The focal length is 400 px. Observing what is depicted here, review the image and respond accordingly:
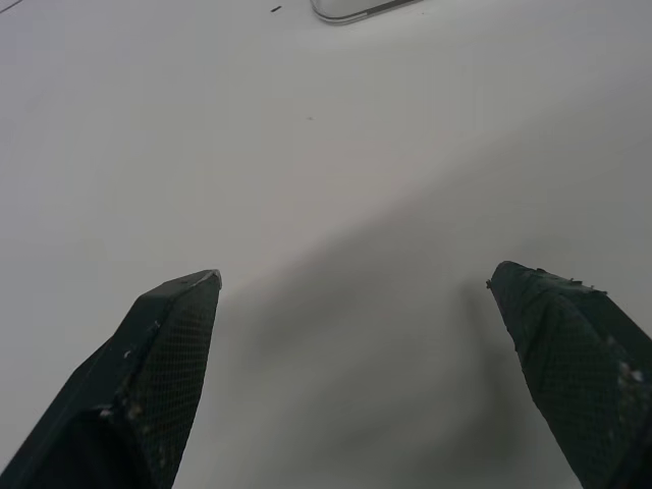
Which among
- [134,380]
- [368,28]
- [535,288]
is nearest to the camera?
[134,380]

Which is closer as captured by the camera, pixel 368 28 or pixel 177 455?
pixel 177 455

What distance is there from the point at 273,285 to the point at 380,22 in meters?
0.122

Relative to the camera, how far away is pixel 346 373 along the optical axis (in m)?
0.112

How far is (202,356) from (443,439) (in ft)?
0.201

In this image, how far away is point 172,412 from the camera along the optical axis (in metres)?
0.070

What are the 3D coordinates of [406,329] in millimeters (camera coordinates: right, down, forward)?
(23, 24, 114)

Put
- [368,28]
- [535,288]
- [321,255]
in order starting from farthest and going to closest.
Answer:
[368,28] > [321,255] > [535,288]

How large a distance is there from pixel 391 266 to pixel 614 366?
70mm

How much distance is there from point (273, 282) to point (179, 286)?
0.052m

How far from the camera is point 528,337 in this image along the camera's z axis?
0.276 feet

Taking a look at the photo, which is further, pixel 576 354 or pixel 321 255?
pixel 321 255

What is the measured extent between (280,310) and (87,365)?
68mm

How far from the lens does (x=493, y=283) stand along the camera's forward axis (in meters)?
0.100

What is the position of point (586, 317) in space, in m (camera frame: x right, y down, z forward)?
(0.045, 0.012, 0.068)

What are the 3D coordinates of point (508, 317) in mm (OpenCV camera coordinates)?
(44, 17, 95)

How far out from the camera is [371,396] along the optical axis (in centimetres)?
10.7

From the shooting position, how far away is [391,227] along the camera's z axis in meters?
0.131

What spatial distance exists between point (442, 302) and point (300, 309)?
0.141 feet

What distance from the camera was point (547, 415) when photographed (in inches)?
3.08

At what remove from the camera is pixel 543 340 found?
79 millimetres

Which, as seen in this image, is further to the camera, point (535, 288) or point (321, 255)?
point (321, 255)

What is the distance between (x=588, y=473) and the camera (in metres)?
0.067
